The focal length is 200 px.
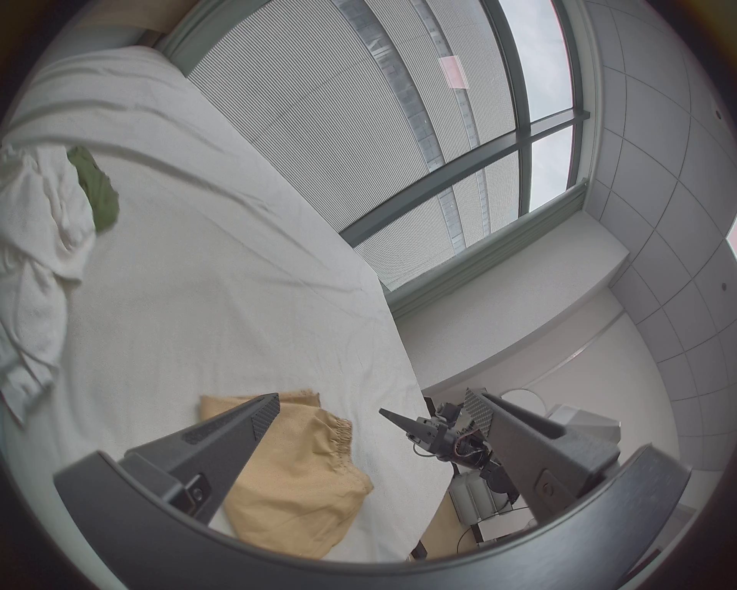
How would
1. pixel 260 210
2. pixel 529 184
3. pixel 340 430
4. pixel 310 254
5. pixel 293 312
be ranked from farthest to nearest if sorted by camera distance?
pixel 529 184
pixel 310 254
pixel 260 210
pixel 293 312
pixel 340 430

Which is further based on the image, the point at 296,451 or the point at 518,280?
the point at 518,280

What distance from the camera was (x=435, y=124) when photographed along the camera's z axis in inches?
37.43

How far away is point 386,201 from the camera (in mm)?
1297

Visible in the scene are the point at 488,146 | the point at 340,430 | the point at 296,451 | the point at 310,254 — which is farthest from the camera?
the point at 488,146

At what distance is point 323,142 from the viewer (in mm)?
890

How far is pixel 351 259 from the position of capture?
3.750 ft

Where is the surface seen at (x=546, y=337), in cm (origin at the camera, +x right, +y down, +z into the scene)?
(213.2, 50.6, 186.0)

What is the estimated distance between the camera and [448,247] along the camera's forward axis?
1.652 metres

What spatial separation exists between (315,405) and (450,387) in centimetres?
230.4

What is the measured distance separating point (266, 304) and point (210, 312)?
0.420ft

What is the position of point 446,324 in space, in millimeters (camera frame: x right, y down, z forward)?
(776, 288, 1880)

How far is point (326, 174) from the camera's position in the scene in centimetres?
103.1

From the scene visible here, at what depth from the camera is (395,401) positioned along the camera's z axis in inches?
26.01

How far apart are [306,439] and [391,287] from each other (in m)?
1.650

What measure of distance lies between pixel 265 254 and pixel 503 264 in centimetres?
214.0

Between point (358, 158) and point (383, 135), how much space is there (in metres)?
0.202

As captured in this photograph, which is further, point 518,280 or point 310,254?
point 518,280

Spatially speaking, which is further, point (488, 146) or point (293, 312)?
point (488, 146)

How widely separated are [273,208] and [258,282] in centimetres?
35.1

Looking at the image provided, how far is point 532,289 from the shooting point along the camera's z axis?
62.27 inches

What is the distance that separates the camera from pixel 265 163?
0.715 metres

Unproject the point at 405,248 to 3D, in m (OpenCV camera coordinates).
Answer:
(0.296, -0.370, 1.536)
